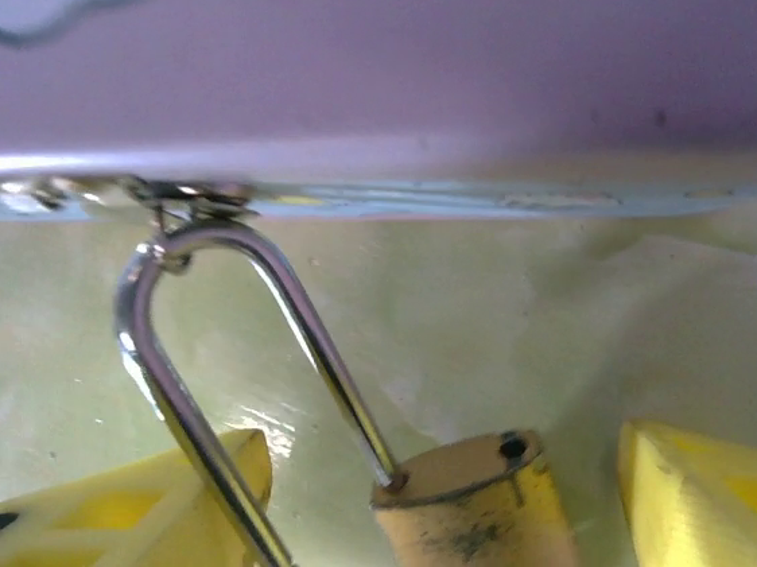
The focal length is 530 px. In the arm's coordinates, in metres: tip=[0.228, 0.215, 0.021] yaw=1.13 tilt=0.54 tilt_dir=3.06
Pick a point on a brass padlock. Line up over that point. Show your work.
Brass padlock: pixel (470, 507)
Spot straight below the gripper: (443, 450)
Error right in the image ~ 0.007 m
Error up in the image ~ -0.003 m
Image right, in the arm's axes = (cos(yaw), sin(yaw)) = (cos(1.13), sin(1.13)) = (0.427, 0.904)
Image up, in the arm's axes = (-sin(yaw), cos(yaw)) = (-0.904, 0.427)
Move = error right * image right + error up * image up = 0.007 * (0.427, 0.904) + (-0.003) * (-0.904, 0.427) = (0.006, 0.005) m
New position = tip + move = (0.228, 0.215) + (0.006, 0.005) = (0.234, 0.220) m
Distance to move = sqrt(0.006**2 + 0.005**2) = 0.008 m
Lined up to begin with (within 0.02 m)? 0.008 < 0.02, so yes
